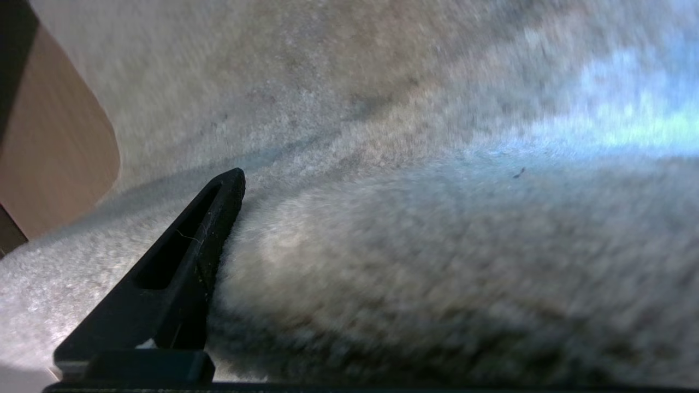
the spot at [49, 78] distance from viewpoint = 23.0 centimetres
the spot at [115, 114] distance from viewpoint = 20.5 centimetres
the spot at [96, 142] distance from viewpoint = 23.2 centimetres
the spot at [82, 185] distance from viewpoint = 26.1 centimetres
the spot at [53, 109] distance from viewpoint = 23.9 centimetres
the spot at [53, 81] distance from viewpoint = 22.9 centimetres
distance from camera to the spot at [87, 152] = 24.1 centimetres
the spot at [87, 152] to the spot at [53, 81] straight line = 4.9 centimetres
